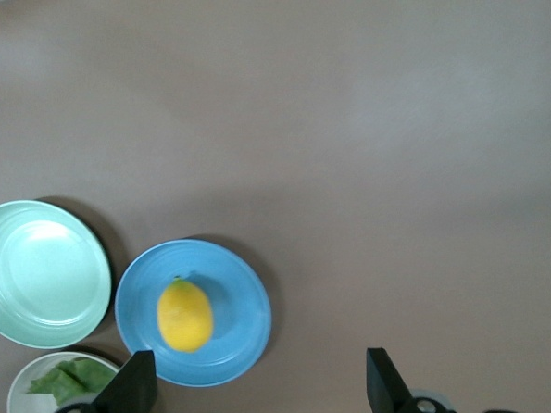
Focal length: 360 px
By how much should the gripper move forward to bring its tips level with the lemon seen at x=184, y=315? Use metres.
0.243 m
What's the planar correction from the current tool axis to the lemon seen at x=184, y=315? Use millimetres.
103 mm left, then 74 mm down
